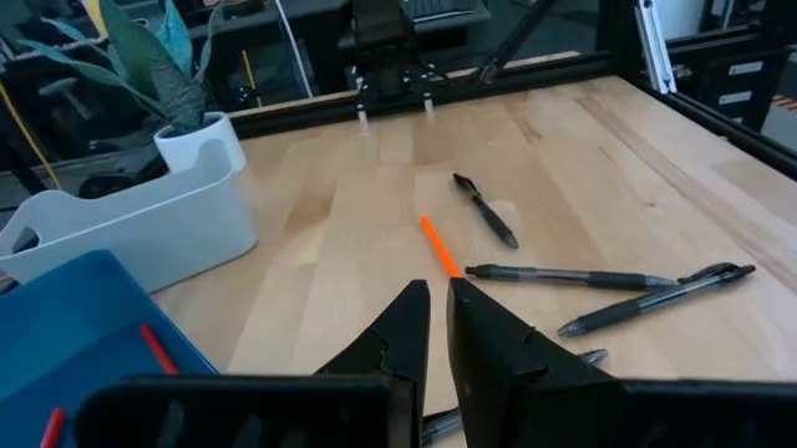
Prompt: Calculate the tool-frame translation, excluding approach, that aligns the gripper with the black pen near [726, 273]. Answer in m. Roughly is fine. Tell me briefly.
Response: Move 0.20 m right and 0.06 m down.

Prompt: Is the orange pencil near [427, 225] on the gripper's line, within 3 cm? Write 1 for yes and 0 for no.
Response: 0

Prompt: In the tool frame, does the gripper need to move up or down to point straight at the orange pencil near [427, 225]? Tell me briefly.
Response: You'd move down.

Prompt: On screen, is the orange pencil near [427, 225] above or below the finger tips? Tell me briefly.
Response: The orange pencil near [427, 225] appears above the finger tips in the 2D image.

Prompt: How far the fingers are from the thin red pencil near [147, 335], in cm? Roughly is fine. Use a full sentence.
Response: The thin red pencil near [147, 335] is located 30 cm from the end effector's fingertips.

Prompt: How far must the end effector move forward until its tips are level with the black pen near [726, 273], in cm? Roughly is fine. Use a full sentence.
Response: In the pointing direction, the distance still to close between the jaws and the black pen near [726, 273] is 14 cm.

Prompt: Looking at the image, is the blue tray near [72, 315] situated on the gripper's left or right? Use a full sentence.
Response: For alignment with the blue tray near [72, 315], the direction of travel is left.

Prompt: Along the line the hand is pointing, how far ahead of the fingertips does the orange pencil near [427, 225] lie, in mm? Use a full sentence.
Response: Projected onto the approach axis, the distance from the fingertips to the orange pencil near [427, 225] comes to 256 mm.

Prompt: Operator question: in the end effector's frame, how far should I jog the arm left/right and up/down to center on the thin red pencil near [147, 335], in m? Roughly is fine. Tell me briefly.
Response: You'd move 0.21 m left and 0.13 m down.

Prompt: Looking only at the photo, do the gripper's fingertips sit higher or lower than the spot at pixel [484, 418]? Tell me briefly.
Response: In the photo, the gripper's fingertips appear higher than the spot at pixel [484, 418].

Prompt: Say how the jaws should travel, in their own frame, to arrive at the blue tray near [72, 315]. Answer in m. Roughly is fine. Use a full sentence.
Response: It's 0.27 m left, 0.12 m down and 0.17 m forward in the gripper's frame.

